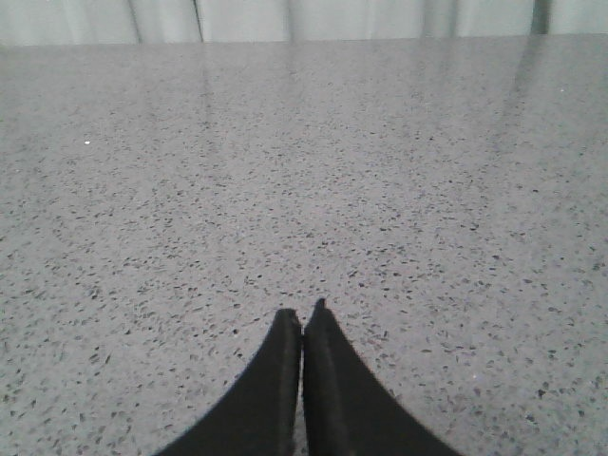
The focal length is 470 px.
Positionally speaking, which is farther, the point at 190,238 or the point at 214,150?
the point at 214,150

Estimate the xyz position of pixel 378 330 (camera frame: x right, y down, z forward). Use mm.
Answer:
(29, 47, 184)

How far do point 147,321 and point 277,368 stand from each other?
0.121 meters

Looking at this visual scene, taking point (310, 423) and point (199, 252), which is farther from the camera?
point (199, 252)

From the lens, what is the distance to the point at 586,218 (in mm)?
246

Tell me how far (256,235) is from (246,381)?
157 mm

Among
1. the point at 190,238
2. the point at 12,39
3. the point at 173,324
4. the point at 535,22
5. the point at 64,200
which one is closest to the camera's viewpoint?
the point at 173,324

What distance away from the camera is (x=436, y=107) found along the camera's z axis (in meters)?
0.377

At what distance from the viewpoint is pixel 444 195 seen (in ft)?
0.875

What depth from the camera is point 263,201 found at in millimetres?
262

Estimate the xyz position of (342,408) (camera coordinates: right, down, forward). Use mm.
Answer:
(6, 31, 73)

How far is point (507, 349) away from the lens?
0.176 metres

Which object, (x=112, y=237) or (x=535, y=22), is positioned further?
(x=535, y=22)

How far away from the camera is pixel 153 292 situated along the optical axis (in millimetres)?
203

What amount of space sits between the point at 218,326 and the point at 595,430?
133 millimetres

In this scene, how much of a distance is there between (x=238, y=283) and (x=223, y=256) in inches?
0.85

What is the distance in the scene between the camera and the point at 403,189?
272 millimetres

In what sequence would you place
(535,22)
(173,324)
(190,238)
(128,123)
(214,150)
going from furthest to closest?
(535,22), (128,123), (214,150), (190,238), (173,324)

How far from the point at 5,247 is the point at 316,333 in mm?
198

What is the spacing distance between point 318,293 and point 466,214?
0.100m

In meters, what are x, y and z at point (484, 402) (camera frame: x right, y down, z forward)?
(0.060, 0.064, 0.158)

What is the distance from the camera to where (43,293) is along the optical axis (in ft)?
0.665

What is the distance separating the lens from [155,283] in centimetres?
20.7
